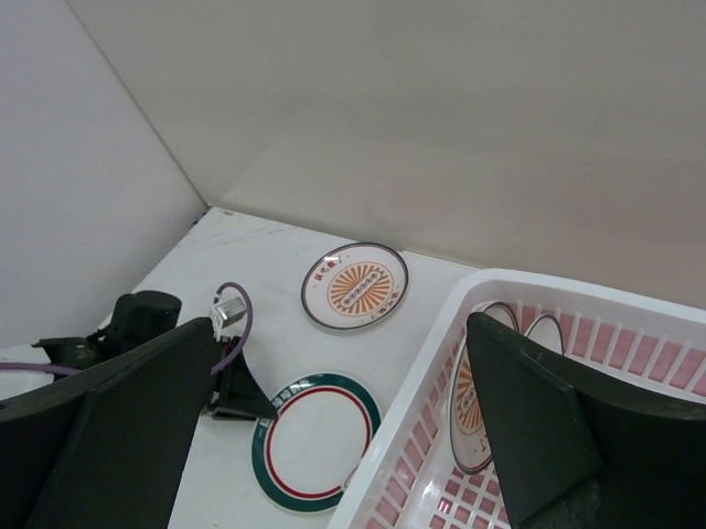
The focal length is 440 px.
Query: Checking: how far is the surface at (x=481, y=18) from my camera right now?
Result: about 405mm
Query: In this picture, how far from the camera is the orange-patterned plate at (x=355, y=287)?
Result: about 715mm
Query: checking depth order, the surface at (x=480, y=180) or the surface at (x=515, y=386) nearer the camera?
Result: the surface at (x=515, y=386)
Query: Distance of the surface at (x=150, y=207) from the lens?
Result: about 921mm
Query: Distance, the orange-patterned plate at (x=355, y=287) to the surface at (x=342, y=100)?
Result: about 291mm
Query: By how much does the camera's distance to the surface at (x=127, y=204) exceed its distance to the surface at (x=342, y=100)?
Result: about 311mm
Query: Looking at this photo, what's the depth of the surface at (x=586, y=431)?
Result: about 72mm
